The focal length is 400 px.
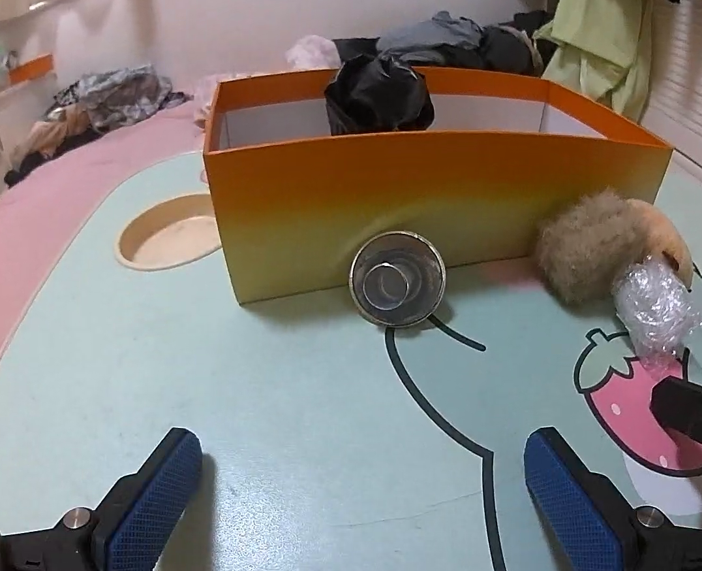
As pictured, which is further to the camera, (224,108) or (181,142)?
(181,142)

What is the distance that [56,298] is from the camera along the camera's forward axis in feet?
0.539

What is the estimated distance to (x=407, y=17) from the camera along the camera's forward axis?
3.786ft

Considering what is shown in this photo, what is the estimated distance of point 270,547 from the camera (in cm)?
8.7

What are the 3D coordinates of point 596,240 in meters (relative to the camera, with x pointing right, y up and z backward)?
(0.100, 0.020, -0.142)

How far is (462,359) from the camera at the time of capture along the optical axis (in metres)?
0.138

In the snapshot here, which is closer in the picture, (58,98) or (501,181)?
(501,181)

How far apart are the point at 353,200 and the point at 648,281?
12.7 centimetres

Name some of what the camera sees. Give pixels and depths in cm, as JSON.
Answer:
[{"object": "black bag", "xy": [378, 99], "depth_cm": 16.3}, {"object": "small metal cup", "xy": [398, 287], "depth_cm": 15.2}, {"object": "mint-green table", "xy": [299, 416], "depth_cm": 12.0}]

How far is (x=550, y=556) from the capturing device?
0.265 feet

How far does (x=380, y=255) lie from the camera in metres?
0.155

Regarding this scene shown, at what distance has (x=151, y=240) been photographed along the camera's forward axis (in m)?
0.212

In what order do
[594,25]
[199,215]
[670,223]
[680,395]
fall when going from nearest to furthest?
[680,395] → [670,223] → [199,215] → [594,25]

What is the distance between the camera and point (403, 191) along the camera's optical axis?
0.144 metres

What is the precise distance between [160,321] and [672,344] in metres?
0.211

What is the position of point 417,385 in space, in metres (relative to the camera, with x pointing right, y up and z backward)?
(0.022, -0.033, -0.129)

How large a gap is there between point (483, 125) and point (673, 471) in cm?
25.0

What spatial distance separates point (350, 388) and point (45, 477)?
4.45 inches
